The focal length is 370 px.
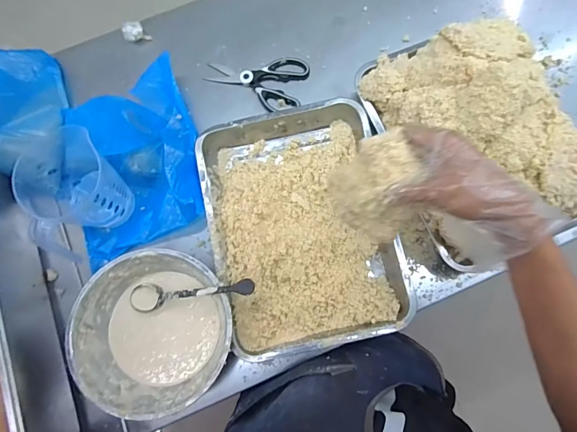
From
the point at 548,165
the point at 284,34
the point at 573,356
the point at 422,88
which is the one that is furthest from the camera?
the point at 284,34

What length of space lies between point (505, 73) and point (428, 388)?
417mm

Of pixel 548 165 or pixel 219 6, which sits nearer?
pixel 548 165

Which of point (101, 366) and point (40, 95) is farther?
point (40, 95)

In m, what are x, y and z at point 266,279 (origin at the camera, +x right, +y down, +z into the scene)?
(-0.032, 0.099, 0.574)

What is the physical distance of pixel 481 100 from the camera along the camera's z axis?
19.03 inches

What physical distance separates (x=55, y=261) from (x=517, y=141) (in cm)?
73.9

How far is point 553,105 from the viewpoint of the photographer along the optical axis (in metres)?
0.524

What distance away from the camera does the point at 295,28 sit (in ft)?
2.362

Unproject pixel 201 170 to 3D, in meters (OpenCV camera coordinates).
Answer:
(-0.140, -0.073, 0.614)

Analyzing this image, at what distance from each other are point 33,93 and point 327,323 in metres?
0.633

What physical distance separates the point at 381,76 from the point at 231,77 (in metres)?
0.269

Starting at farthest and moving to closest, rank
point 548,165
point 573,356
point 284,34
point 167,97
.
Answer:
1. point 284,34
2. point 167,97
3. point 548,165
4. point 573,356

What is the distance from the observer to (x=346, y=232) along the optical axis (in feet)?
1.935

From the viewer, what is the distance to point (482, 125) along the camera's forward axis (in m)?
0.486

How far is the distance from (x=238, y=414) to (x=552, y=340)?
14.49 inches

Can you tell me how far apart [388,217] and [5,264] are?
0.586m

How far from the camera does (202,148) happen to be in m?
0.623

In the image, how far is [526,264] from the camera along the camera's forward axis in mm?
323

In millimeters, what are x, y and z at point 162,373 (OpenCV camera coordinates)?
(-192, 242, 571)

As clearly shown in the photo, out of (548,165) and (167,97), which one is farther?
(167,97)

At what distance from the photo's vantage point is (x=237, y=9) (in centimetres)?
75.3

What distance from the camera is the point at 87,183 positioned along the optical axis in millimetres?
630
